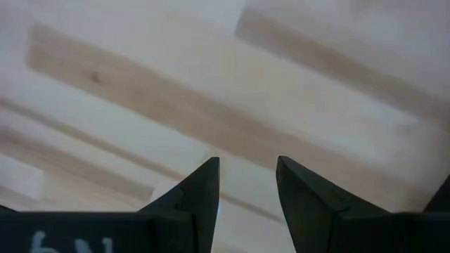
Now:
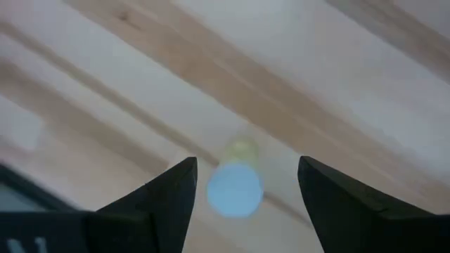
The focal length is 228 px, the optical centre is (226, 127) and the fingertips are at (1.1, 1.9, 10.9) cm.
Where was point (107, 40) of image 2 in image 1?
[87, 100]
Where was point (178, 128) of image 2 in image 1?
[158, 160]
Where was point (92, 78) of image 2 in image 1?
[80, 131]
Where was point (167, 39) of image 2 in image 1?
[135, 91]
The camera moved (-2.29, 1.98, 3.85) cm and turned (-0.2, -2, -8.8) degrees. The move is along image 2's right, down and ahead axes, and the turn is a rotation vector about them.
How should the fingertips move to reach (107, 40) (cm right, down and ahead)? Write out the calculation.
In image 1: (87, 100)
Lens distortion: small
With the camera's turn undone = (87, 100) rotated by (0.2, 2, 8.8) degrees = (103, 80)
Disparity in y = 80 - 40 = 40 px
Pixels from centre = 80 - 127 = -47 px
Depth = (focal length × move down - pixels from centre × move ahead) / disparity = (228 × 1.98 - (-47) × 3.85) / 40 = (451.44 - (-180.95)) / 40 = 632.39 / 40 = 15.8 cm
Right of the camera = (x - centre x) × depth / focal length = (107 - 226) × 15.8 / 228 = -8.2 cm
Down from the camera = (y - centre y) × depth / focal length = (40 - 127) × 15.8 / 228 = -6.0 cm
From the fingertips = (right, down, depth) - fingertips = (-8.2, -6.0, 15.8) - (1.1, 1.9, 10.9) = (-9.3, -7.9, 4.9) cm
If I closed now, would that point be between the fingertips? no
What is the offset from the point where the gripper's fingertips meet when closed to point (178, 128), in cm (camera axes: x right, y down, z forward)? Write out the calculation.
In image 1: (158, 160)
Lens distortion: small
With the camera's turn undone = (158, 160) rotated by (0.2, 2, 8.8) degrees = (162, 149)
Disparity in y = 149 - 128 = 21 px
Pixels from centre = 149 - 127 = 22 px
Depth = (focal length × move down - pixels from centre × move ahead) / disparity = (228 × 1.98 - 22 × 3.85) / 21 = (451.44 - 84.7) / 21 = 366.74 / 21 = 17.5 cm
Right of the camera = (x - centre x) × depth / focal length = (178 - 226) × 17.5 / 228 = -3.7 cm
Down from the camera = (y - centre y) × depth / focal length = (128 - 127) × 17.5 / 228 = 0.1 cm
From the fingertips = (right, down, depth) - fingertips = (-3.7, 0.1, 17.5) - (1.1, 1.9, 10.9) = (-4.8, -1.8, 6.6) cm
If I closed now, would that point be between the fingertips? no
